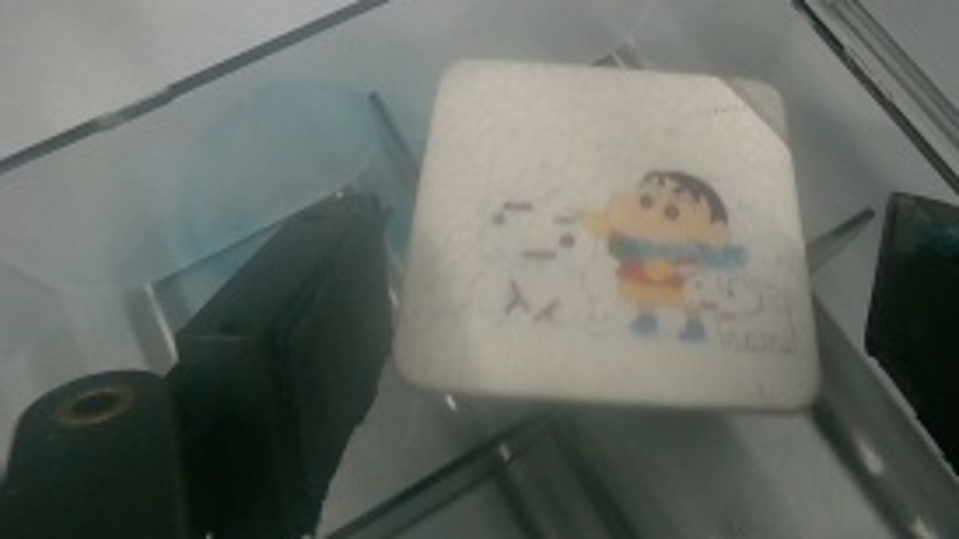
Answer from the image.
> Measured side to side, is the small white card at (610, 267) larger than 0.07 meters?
No.
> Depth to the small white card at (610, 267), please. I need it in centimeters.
10.6
